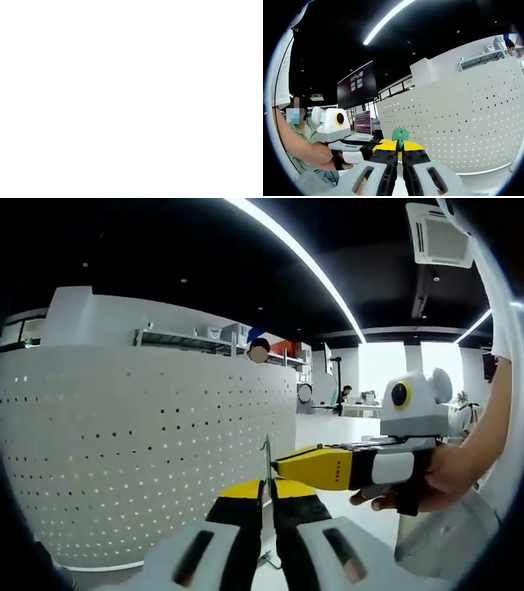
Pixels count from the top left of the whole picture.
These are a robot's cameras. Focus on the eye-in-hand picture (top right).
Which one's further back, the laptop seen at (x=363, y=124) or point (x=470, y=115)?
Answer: The laptop seen at (x=363, y=124) is the more distant one.
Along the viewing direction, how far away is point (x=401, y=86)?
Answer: It's roughly 437.6 centimetres from the lens.
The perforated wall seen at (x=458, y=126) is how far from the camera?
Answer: Around 20.5 centimetres.
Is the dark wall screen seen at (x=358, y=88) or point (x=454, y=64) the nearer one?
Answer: The dark wall screen seen at (x=358, y=88) is in front.
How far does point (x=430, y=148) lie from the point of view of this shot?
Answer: 27.6 centimetres.
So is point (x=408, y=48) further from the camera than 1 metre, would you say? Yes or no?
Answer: yes
